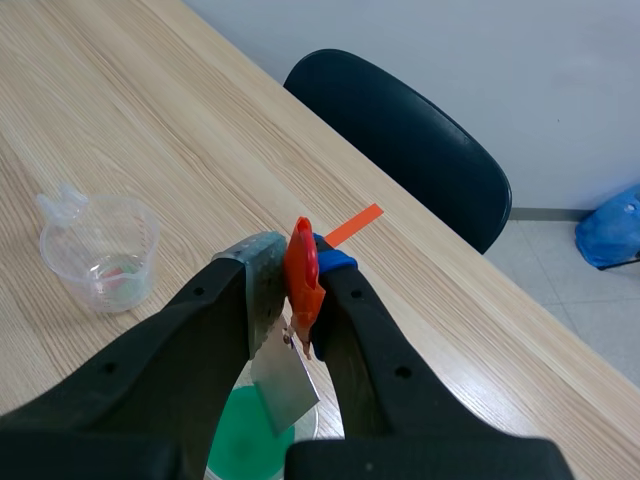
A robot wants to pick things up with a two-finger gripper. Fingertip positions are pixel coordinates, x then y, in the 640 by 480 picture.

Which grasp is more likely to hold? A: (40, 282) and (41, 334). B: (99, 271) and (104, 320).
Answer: B

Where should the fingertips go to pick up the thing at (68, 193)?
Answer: [[36, 258], [86, 247]]

